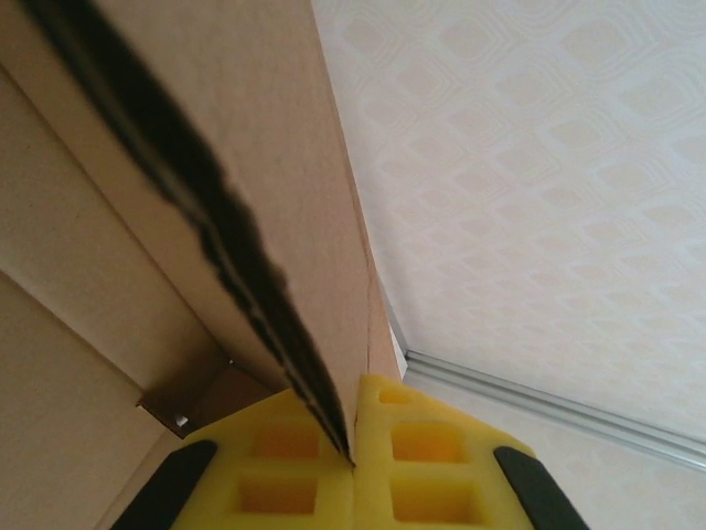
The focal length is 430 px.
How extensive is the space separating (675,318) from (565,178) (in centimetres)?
19.9

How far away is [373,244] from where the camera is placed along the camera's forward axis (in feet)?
1.749

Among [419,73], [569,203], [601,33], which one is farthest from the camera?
[569,203]

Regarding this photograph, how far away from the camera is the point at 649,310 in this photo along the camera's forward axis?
402 millimetres

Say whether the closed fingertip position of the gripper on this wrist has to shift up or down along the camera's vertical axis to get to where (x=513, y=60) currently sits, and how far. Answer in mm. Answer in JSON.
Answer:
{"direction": "up", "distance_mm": 152}

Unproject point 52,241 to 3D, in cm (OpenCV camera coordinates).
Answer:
(-12.3, -0.9, 17.6)

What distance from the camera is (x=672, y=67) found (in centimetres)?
22.3

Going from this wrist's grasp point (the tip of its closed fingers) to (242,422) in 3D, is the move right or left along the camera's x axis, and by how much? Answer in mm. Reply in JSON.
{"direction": "left", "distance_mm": 19}

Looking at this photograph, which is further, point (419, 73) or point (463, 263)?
point (463, 263)

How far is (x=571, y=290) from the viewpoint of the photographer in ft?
1.412

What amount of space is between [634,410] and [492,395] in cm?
21.1

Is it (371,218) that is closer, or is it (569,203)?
(569,203)

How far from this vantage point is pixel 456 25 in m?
0.255

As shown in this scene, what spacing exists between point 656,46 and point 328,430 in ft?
0.854

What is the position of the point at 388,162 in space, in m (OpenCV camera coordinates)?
(0.034, -0.090, 0.389)

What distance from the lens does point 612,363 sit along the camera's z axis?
20.68 inches

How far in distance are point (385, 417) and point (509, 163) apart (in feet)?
0.977

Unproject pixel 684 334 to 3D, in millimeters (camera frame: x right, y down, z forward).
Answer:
(320, 68, 410)

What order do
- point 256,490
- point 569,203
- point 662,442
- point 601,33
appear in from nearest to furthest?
point 256,490 → point 601,33 → point 569,203 → point 662,442

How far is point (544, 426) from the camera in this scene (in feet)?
2.339

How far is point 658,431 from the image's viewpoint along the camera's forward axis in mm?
639

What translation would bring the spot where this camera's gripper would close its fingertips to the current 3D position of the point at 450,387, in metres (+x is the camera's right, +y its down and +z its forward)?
(0.180, 0.196, 0.692)

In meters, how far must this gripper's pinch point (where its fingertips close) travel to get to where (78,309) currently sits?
0.158

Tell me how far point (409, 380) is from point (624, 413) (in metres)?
0.346

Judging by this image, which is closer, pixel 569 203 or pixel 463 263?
pixel 569 203

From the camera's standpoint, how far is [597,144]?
280 mm

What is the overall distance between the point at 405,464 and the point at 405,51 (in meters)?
0.283
